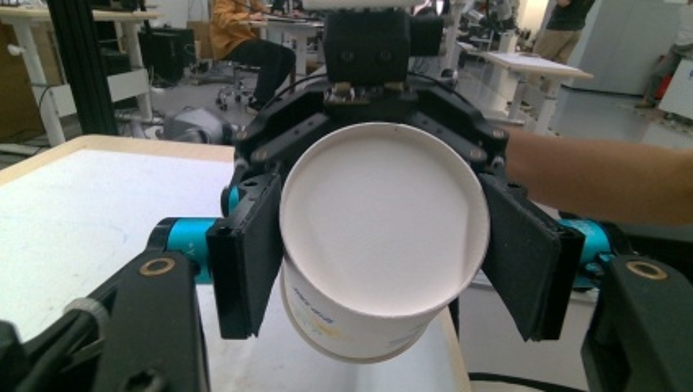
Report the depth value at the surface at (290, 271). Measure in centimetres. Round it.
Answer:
Around 9 centimetres
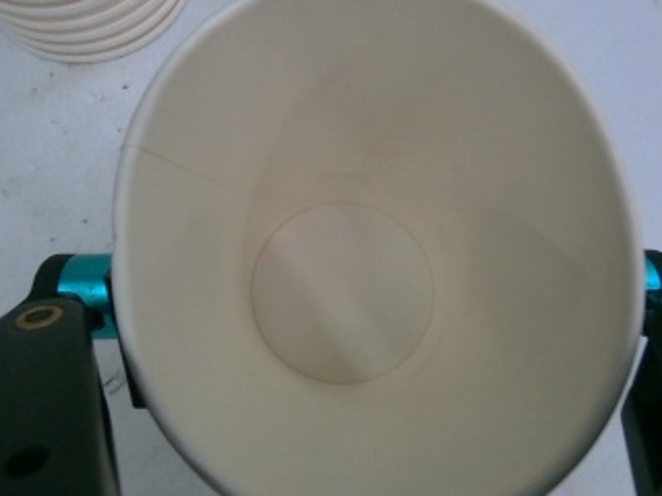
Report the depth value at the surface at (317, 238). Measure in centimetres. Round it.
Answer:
Around 12 centimetres
